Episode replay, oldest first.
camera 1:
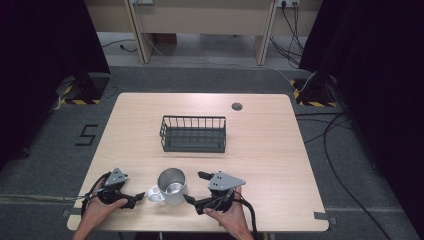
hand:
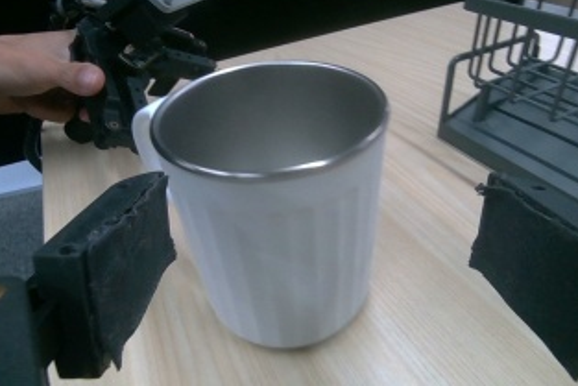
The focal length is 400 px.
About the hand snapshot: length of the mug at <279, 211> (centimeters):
12.7
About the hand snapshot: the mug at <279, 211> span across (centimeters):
8.0
